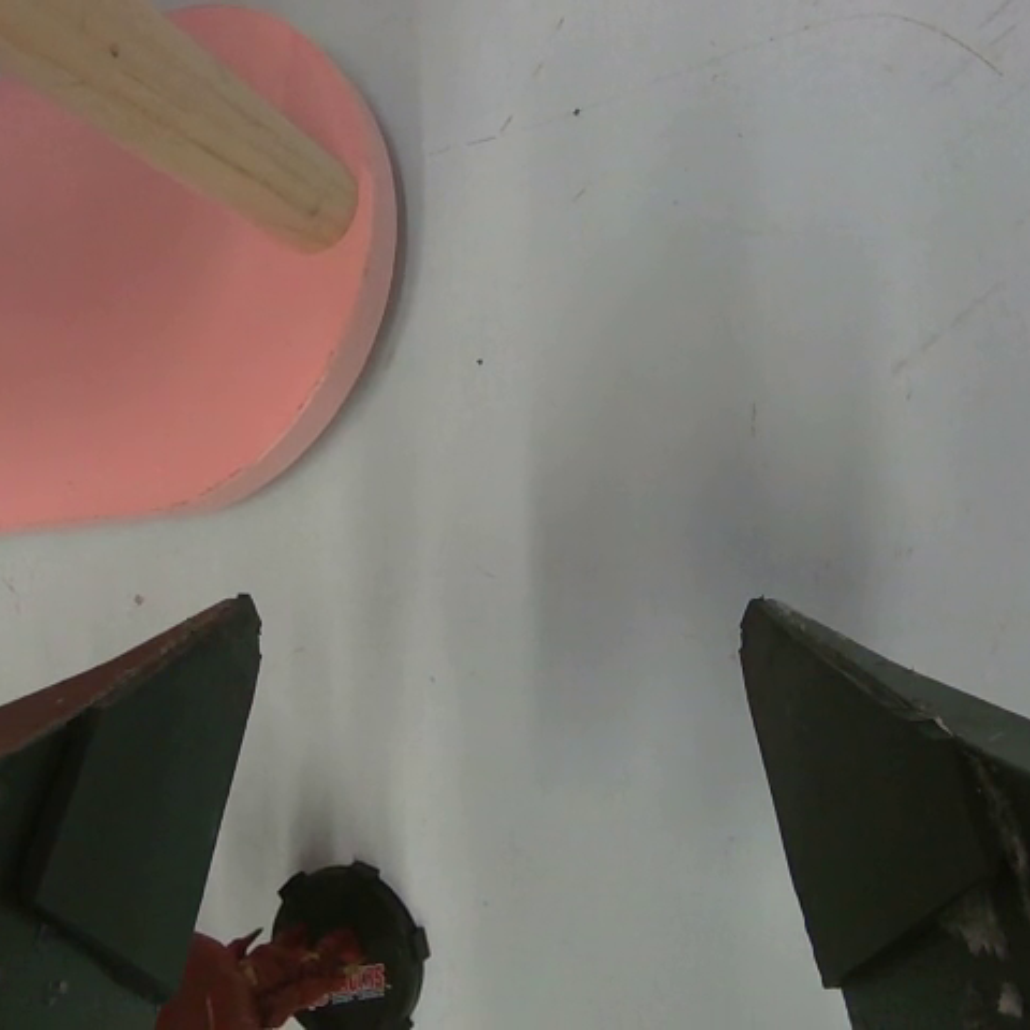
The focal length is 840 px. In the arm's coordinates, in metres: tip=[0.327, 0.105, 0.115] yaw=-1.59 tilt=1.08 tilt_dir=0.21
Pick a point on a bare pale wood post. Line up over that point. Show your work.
Bare pale wood post: pixel (106, 59)
Where the gripper would land: (644, 625)
Gap right in the image ≈ -0.076 m
Gap up in the image ≈ 0.116 m
Image right, in the arm's axes = (cos(yaw), sin(yaw)) = (cos(-1.59), sin(-1.59)) = (-0.019, -1.000)
Image up, in the arm's axes = (-sin(yaw), cos(yaw)) = (1.000, -0.019)
Move = gap right × image right + gap up × image up = -0.076 × (-0.019, -1.000) + 0.116 × (1.000, -0.019) = (0.117, 0.074) m
New position = tip + move = (0.327, 0.105) + (0.117, 0.074) = (0.444, 0.179) m
Length of the move = √(0.117² + 0.074²) = 0.138 m
Already lined up (within 0.02 m)? 0.138 ≥ 0.02, so no
